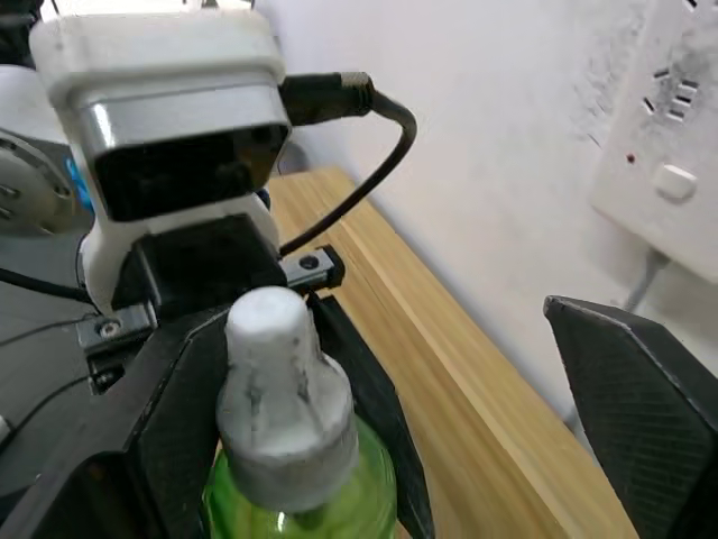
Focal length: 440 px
Tell me the distance from the viewpoint to the white cap near [276, 393].
~76 millimetres.
How far from the camera would you say the surface at [221, 80] is?
~85 millimetres.
Of the surface at [601, 291] and the surface at [340, 84], which is a longer way from the camera?
The surface at [601, 291].
Say which is more distant from the camera: the surface at [524, 157] or the surface at [127, 280].
The surface at [524, 157].
Nearer to camera: the surface at [208, 143], or the surface at [461, 286]?
The surface at [208, 143].
Measure the straight-line distance from the surface at [208, 143] to the white cap near [276, 393].
~50 millimetres.
The surface at [340, 84] is how far from the surface at [601, 291]?
~245 millimetres.
